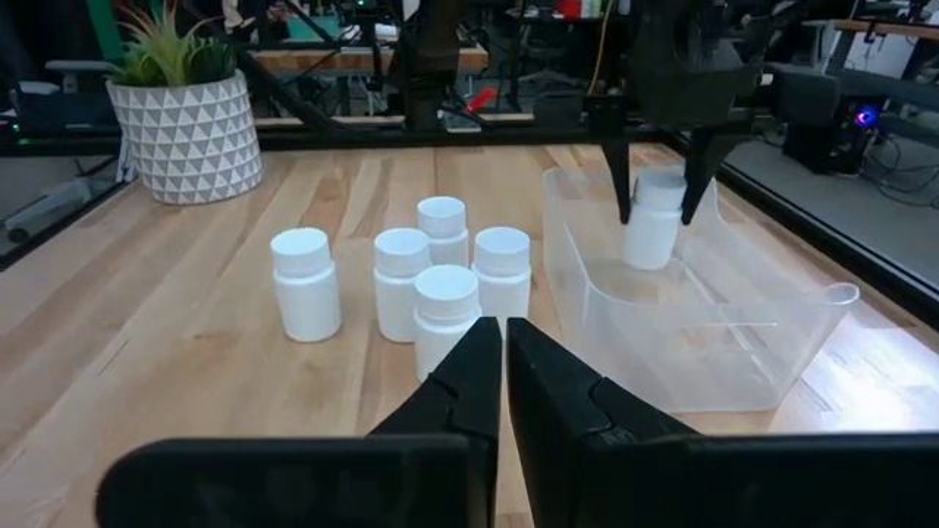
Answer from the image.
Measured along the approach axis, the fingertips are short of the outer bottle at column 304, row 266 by 18.4 centimeters.
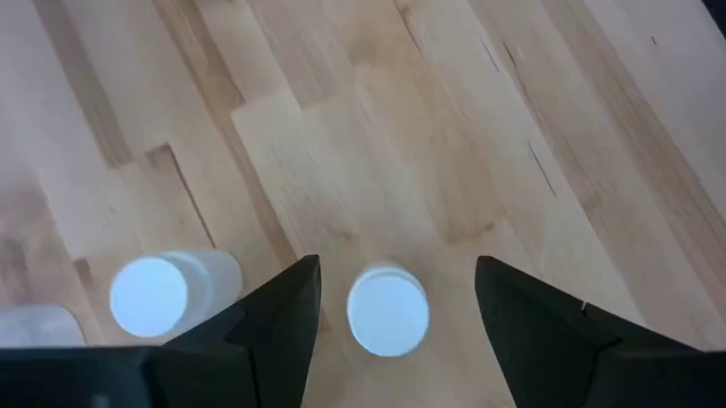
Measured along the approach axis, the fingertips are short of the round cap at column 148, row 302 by 4.1 centimeters.
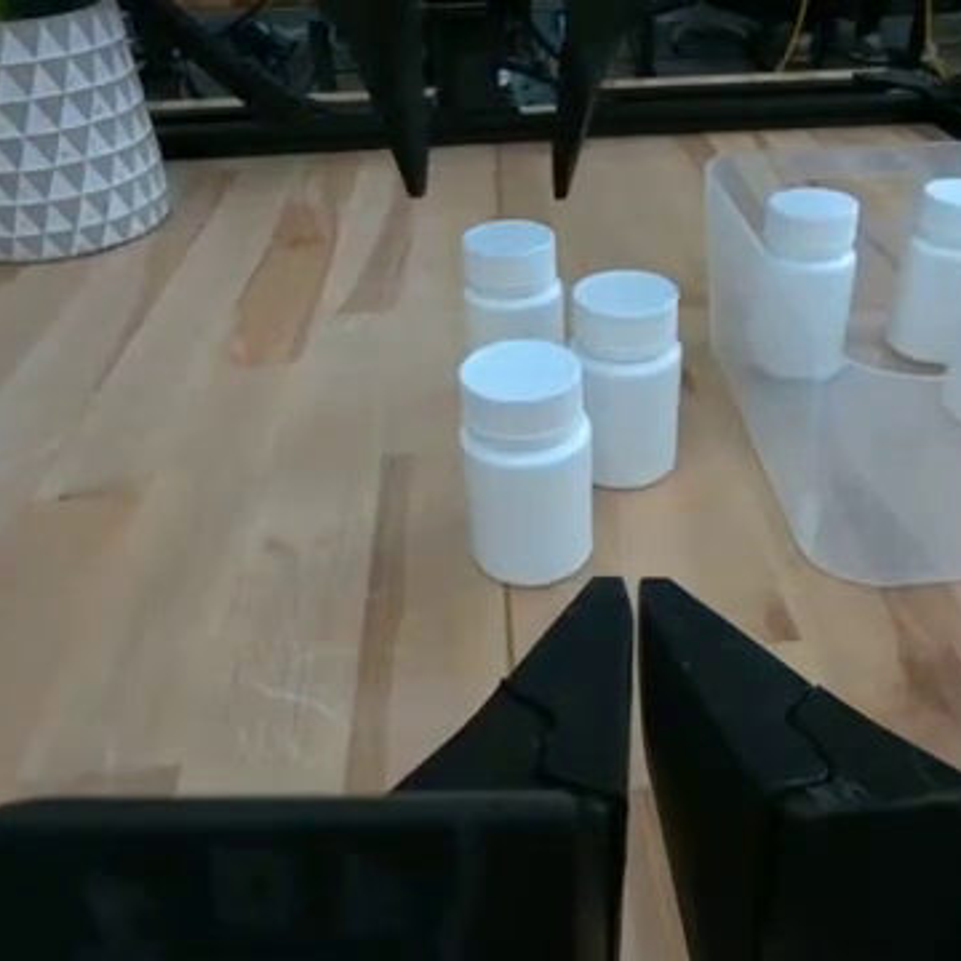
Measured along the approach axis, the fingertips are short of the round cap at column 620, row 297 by 19.8 centimeters.
